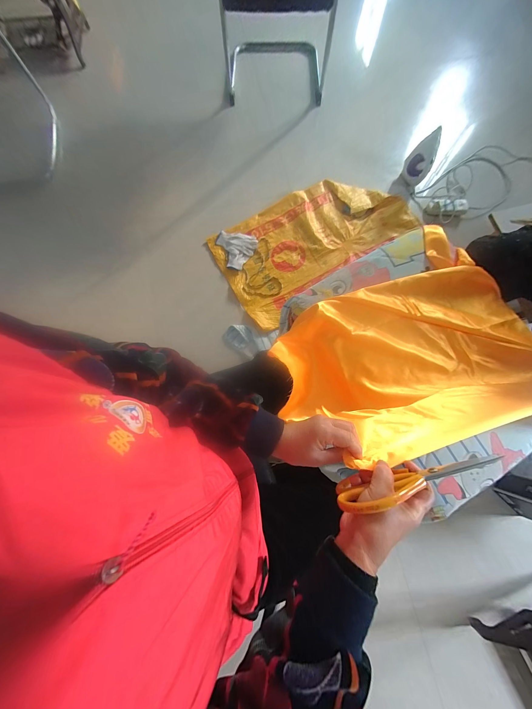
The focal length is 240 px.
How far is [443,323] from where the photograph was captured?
60.4cm

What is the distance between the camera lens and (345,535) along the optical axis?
0.274 metres

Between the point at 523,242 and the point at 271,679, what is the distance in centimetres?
96.0

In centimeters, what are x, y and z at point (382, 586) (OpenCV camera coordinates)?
(39.0, 77.9, 80.0)

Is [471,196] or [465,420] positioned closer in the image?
[465,420]

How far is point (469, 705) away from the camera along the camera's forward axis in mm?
800

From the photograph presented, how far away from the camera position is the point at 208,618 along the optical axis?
17.1cm

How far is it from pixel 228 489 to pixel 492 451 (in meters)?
0.635

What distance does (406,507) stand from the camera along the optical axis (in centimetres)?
27.5

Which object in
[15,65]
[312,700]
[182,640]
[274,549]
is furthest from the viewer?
[15,65]

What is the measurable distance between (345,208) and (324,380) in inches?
40.17

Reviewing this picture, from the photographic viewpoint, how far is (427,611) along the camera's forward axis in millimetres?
822

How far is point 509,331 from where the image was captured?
600 millimetres

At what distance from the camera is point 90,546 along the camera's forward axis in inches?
4.45

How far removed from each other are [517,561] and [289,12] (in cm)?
243.2

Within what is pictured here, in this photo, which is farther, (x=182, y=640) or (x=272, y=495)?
(x=272, y=495)

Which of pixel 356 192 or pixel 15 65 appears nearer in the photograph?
pixel 356 192

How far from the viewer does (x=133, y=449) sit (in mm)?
181

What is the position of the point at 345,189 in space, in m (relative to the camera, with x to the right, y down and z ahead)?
(0.400, -0.830, 1.198)

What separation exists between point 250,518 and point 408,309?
583 mm

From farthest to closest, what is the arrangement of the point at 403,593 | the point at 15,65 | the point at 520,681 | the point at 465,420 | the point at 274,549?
the point at 15,65
the point at 520,681
the point at 403,593
the point at 274,549
the point at 465,420

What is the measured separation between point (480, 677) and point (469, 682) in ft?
0.132

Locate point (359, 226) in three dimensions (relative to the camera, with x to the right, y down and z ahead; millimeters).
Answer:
(459, -627, 1173)
